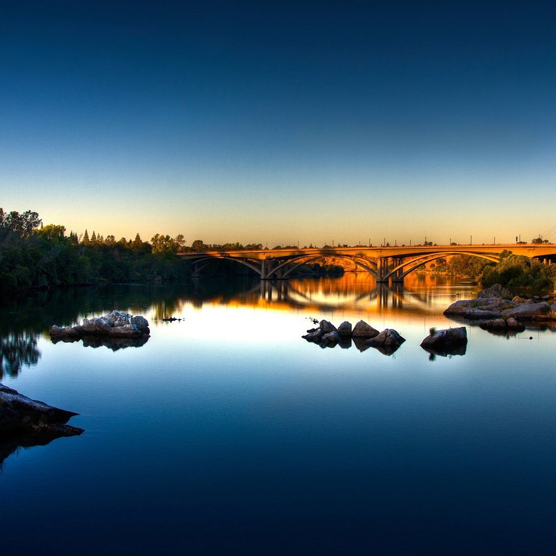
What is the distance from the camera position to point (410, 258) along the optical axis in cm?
7112

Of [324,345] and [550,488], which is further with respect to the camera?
[324,345]

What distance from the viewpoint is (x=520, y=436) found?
39.2 ft

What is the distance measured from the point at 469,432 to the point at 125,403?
30.0 ft

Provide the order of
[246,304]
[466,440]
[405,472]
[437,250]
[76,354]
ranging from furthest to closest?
[437,250], [246,304], [76,354], [466,440], [405,472]

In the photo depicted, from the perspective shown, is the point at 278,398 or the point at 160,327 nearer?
the point at 278,398

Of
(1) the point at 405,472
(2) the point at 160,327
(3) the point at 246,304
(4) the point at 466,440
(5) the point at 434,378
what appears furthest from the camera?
(3) the point at 246,304

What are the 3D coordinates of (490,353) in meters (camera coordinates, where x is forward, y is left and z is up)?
(22.58, -9.47, -3.38)

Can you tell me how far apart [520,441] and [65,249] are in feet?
200

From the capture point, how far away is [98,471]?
980 cm

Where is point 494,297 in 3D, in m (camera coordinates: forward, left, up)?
(42.81, -18.37, -1.63)

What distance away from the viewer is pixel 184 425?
40.6 feet

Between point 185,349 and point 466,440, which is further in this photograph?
point 185,349

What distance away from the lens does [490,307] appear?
120 ft

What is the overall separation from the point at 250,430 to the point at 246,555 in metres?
4.81

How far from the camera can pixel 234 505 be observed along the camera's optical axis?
336 inches

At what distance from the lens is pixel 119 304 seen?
140 feet

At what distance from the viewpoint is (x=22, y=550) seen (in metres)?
7.34

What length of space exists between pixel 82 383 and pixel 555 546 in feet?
45.0

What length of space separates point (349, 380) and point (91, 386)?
8345mm

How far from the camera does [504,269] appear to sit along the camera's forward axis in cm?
5394

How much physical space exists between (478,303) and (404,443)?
2923cm

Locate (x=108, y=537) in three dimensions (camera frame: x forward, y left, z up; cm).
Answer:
(761, 254, -391)
